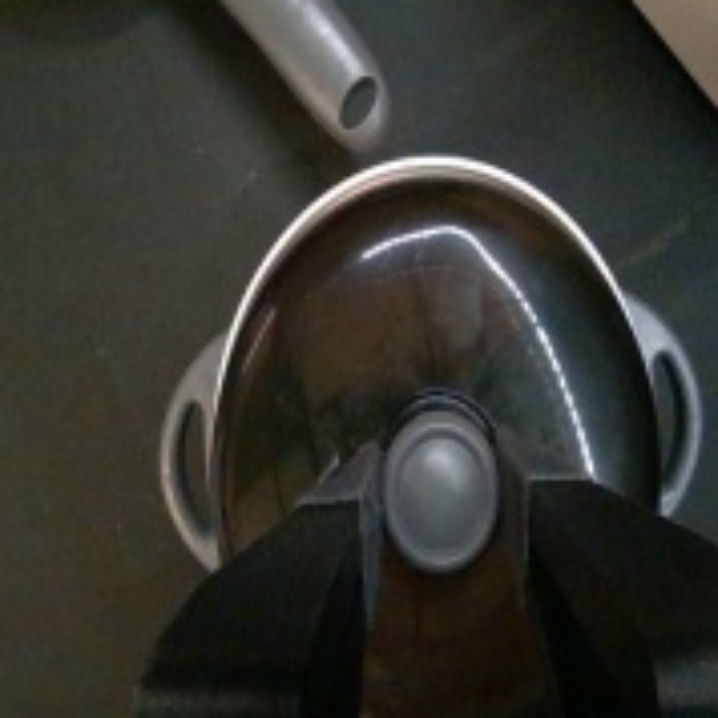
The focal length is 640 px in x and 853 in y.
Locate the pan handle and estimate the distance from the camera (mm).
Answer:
(256, 2), 197 mm

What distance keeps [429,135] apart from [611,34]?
0.215ft

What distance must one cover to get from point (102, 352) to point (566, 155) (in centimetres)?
16.7

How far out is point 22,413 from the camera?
0.232 m

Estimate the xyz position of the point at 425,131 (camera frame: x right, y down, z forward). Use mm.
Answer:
(22, -57, 212)

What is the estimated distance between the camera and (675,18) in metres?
0.191

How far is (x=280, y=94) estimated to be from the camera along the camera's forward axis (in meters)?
0.221

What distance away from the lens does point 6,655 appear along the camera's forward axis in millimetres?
234

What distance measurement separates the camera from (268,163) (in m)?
0.223

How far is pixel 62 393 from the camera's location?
230mm

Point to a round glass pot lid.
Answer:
(453, 304)

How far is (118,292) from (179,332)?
0.024 meters

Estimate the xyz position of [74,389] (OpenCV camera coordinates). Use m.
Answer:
(-0.099, 0.008, 0.230)

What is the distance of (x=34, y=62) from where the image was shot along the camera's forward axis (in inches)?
9.02

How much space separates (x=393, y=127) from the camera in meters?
0.213
